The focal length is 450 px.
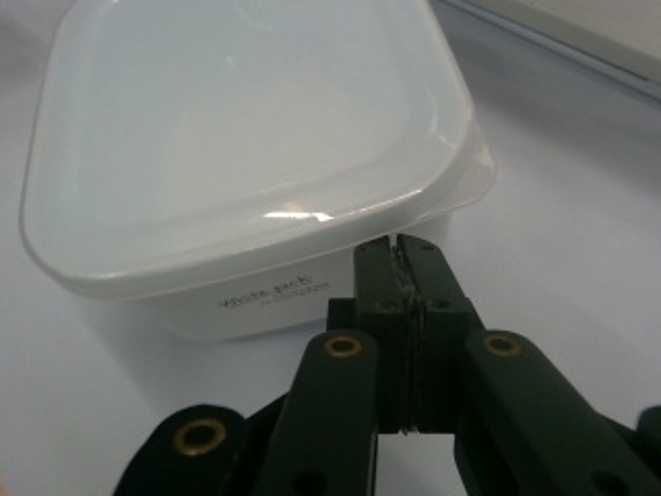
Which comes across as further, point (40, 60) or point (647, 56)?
point (40, 60)

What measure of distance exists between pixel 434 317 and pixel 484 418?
0.78 inches

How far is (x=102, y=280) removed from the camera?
0.406ft

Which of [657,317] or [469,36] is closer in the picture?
[657,317]

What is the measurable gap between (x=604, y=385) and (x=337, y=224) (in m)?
0.094

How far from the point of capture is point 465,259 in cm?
15.6

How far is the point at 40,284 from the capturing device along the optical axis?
184 mm

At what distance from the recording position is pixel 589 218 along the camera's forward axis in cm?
15.4

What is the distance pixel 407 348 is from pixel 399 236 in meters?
0.047

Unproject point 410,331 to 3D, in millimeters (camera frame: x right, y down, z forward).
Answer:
(14, 15, 79)

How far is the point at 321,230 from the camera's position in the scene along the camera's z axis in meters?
0.114

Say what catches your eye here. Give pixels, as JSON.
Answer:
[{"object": "tub", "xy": [246, 156]}]

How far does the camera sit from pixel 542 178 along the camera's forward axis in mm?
165

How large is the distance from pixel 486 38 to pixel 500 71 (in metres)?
0.022

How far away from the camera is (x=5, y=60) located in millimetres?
259

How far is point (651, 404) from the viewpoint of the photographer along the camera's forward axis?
0.124 metres

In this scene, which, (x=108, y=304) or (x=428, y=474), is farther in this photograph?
(x=108, y=304)

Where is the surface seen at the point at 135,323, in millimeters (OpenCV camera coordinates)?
(-71, 28, 168)
